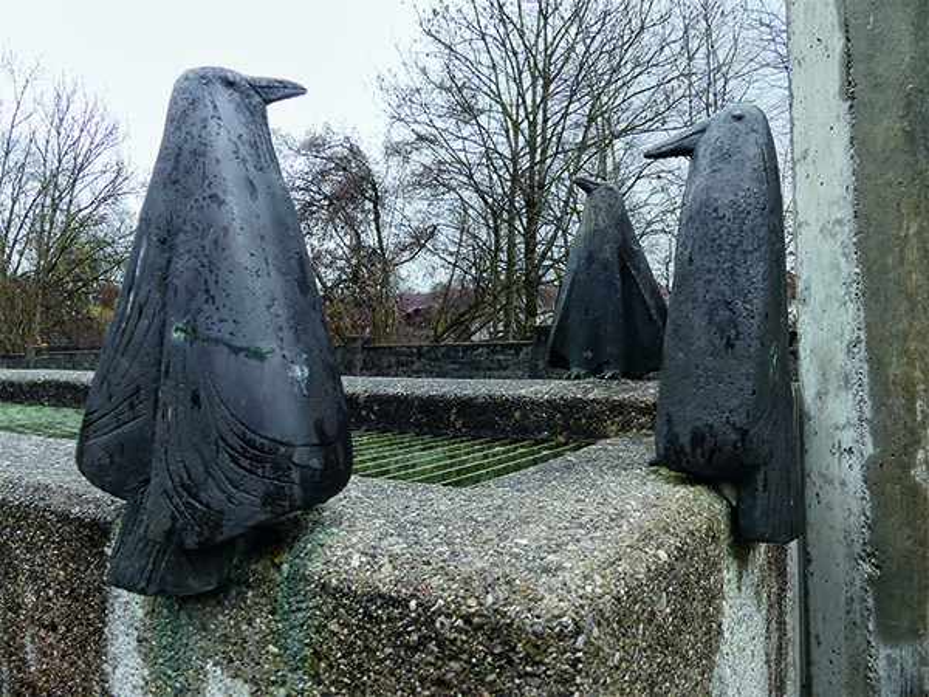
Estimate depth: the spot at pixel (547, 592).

It's about 68.2 cm away.

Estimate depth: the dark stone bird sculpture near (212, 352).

It's about 79.5 cm away.

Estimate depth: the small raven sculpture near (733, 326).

It's about 98.2 cm away.

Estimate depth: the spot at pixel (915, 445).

It's about 121.1 cm away.

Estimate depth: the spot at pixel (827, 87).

It's about 132.3 cm away.

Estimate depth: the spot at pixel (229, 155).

It's about 84.3 cm away.

